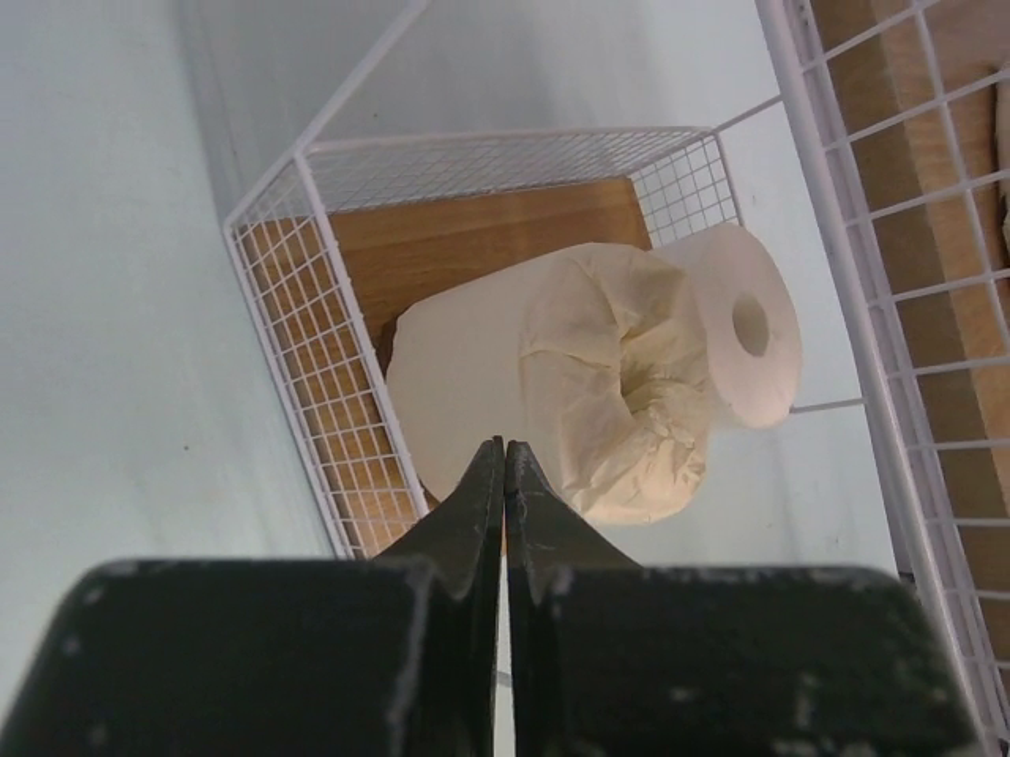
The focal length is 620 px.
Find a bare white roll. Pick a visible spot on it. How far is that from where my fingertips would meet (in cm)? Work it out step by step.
Where the fingertips would meet: at (502, 456), depth ≈ 14.9 cm
Bare white roll: at (742, 295), depth ≈ 33.1 cm
Ahead = object depth - fingertip depth = 33.1 - 14.9 = 18.2 cm
Right of the fingertips ≈ 12.7 cm
Down from the fingertips ≈ -6.5 cm
Total distance = sqrt(ahead^2 + right^2 + down^2) = sqrt(18.2^2 + 12.7^2 + (-6.5)^2) = 23.1 cm
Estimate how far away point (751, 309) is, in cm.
33.7
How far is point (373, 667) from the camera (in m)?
0.031
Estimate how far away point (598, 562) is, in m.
0.080
